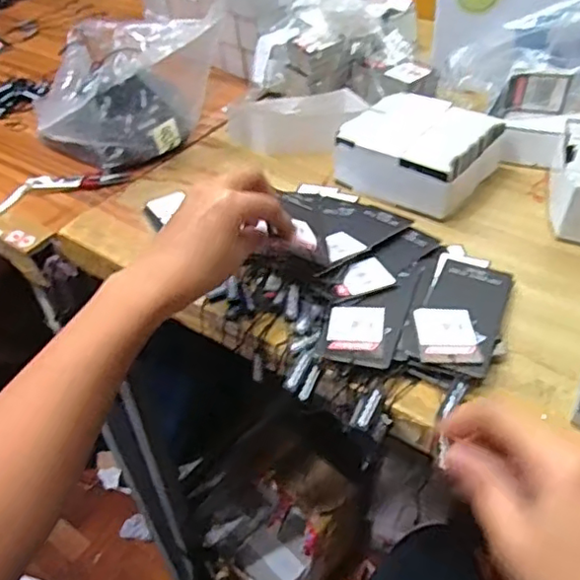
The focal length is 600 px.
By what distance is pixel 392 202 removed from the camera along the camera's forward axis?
0.533 meters

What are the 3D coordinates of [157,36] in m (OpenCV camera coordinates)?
(-0.118, -0.225, 0.524)

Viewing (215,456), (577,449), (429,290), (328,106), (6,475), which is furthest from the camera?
(215,456)

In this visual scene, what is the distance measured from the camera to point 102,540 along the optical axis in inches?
48.06

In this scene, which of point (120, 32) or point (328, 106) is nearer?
point (120, 32)

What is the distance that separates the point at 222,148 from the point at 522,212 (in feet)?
0.967

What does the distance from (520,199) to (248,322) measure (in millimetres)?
271

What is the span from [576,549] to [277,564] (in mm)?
863

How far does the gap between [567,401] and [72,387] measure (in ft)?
0.953

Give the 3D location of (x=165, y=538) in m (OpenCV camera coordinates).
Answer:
(-0.181, 0.359, 0.890)

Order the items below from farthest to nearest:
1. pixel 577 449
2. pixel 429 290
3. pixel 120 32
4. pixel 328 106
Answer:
pixel 328 106
pixel 120 32
pixel 429 290
pixel 577 449

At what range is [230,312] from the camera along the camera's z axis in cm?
43.4

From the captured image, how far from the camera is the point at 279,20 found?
0.685m

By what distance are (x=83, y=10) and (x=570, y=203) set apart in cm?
88.4

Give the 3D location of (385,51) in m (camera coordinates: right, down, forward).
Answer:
(0.099, -0.248, 0.620)

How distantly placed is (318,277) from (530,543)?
0.778ft

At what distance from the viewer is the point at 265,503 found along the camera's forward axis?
1.191 meters

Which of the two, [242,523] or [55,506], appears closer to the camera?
[55,506]

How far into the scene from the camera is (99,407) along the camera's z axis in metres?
0.348

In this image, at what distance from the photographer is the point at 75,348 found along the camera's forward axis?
0.340 m

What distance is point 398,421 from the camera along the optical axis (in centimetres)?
37.9

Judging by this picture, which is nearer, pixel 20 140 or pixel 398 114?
pixel 398 114

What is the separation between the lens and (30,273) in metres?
0.559
